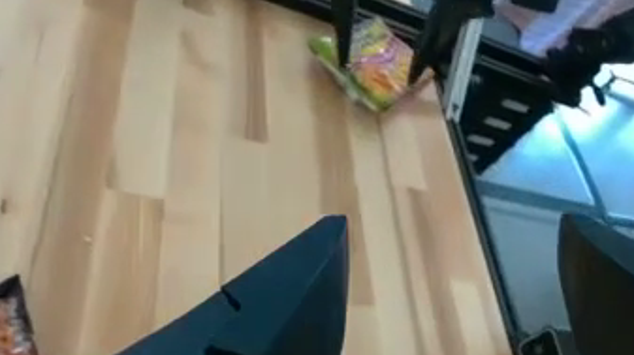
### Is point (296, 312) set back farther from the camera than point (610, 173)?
nope

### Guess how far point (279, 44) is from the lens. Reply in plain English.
Around 68.4 centimetres.

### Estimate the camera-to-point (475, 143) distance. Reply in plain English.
Close to 95.6 centimetres.

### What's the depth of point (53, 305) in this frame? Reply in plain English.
It's roughly 41.3 centimetres from the lens.

